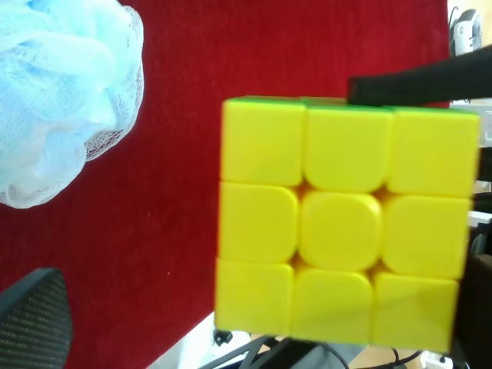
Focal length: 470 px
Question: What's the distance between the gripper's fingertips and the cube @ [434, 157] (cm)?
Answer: 5.4

